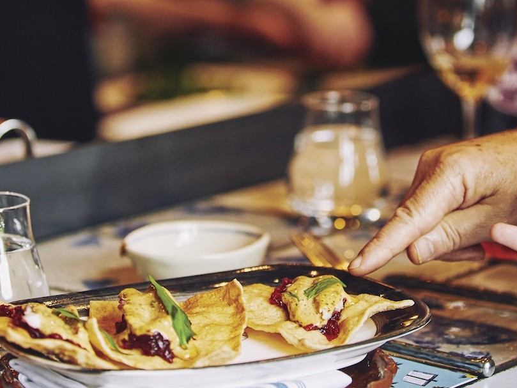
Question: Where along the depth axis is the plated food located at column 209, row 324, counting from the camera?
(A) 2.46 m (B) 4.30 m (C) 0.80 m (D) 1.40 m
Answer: C

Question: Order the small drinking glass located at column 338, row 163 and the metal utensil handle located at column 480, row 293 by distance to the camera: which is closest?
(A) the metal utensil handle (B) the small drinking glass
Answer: A

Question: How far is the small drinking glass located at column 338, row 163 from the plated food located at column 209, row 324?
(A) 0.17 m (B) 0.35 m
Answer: B

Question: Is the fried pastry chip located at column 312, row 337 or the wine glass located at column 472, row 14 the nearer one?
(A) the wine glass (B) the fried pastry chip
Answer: B

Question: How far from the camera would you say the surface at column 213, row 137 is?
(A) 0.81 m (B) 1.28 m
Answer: B

